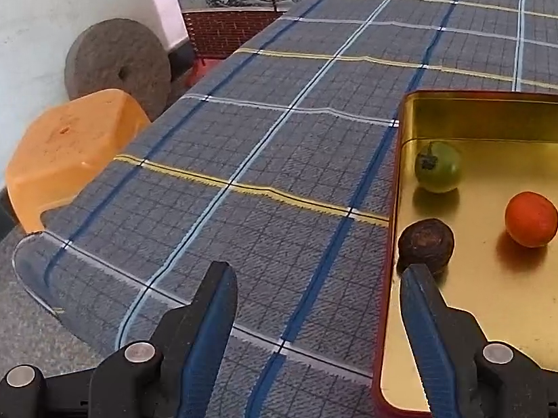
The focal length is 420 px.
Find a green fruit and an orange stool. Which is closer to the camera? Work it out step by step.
Green fruit: pixel (438, 167), depth ≈ 27.2 cm
Orange stool: pixel (71, 153), depth ≈ 70.1 cm
Comparison: 27.2 < 70.1
Answer: green fruit
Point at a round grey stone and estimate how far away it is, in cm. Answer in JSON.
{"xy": [118, 69], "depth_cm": 146.3}
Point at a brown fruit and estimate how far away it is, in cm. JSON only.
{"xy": [424, 245], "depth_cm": 23.4}
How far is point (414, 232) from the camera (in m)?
0.24
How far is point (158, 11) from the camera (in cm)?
169.0
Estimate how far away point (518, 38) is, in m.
0.47
